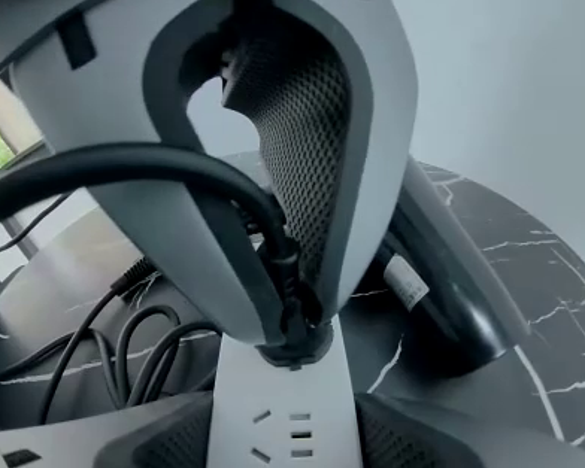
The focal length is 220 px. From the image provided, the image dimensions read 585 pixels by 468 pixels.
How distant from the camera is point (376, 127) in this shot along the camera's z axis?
7.2cm

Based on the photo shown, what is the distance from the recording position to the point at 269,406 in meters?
0.06

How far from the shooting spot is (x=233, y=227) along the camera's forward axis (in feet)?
0.20

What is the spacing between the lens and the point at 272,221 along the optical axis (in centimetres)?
6.7

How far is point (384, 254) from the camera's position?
0.393 ft

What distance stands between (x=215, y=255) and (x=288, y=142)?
0.185 feet

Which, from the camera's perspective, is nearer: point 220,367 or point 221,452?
point 221,452

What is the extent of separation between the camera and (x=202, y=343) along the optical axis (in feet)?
0.39

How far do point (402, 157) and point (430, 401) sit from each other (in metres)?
0.12

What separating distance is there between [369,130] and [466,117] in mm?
456

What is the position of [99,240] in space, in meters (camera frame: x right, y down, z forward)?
(-0.256, -0.001, 0.248)

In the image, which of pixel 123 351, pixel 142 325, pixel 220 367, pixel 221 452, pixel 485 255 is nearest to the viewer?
pixel 221 452

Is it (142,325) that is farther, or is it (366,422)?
(142,325)

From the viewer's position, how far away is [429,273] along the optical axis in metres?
0.10

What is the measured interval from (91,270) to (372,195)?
27.9cm

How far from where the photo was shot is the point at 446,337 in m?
0.09

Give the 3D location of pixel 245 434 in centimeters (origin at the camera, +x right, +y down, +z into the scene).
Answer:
(-1.5, 5.9, 5.0)

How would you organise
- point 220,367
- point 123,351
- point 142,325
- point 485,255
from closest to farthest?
point 220,367, point 123,351, point 142,325, point 485,255

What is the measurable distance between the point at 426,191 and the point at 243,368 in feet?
0.45

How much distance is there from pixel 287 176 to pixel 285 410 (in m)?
0.09

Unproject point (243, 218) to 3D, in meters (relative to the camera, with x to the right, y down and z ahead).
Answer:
(-0.014, -0.005, 0.065)

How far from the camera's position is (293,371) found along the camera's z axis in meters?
0.07
